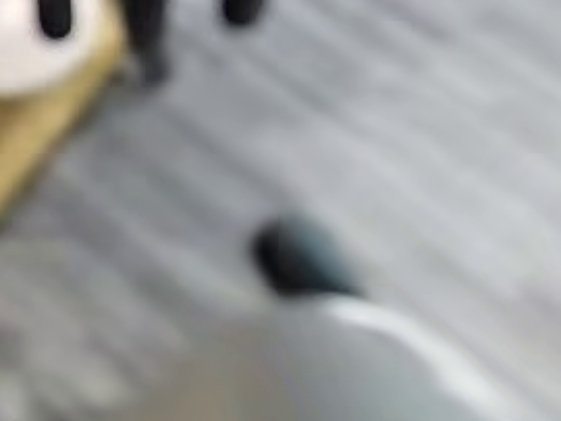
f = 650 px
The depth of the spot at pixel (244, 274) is 67.1 centimetres.
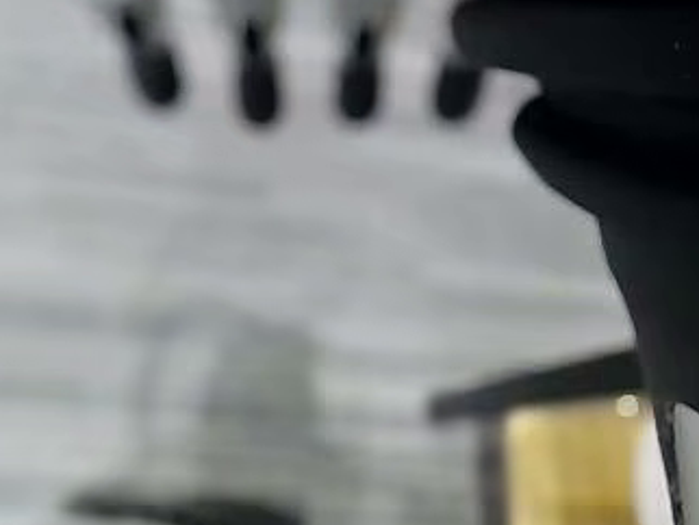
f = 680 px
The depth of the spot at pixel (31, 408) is 55.8 centimetres.
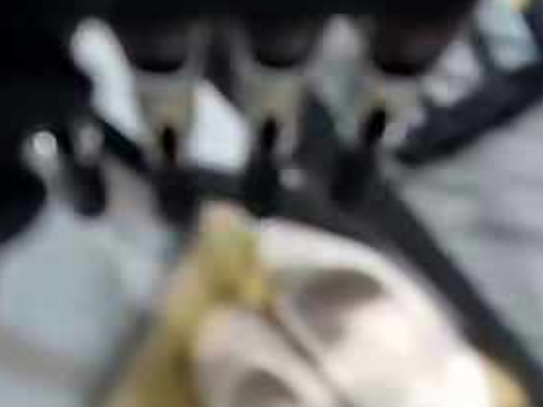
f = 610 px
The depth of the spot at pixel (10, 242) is 10.2 centimetres.
